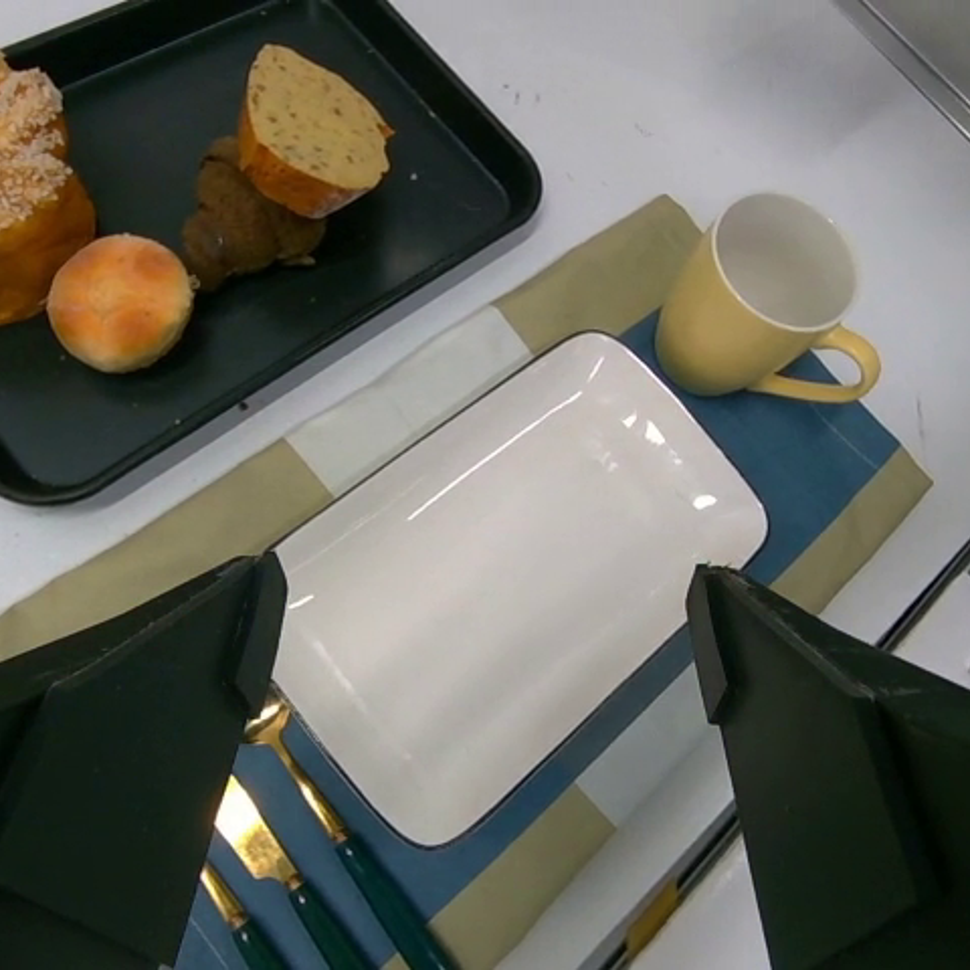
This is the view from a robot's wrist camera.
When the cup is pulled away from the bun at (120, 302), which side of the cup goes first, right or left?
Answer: right
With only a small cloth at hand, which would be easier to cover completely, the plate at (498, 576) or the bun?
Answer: the bun
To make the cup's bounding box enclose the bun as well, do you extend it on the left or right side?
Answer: left
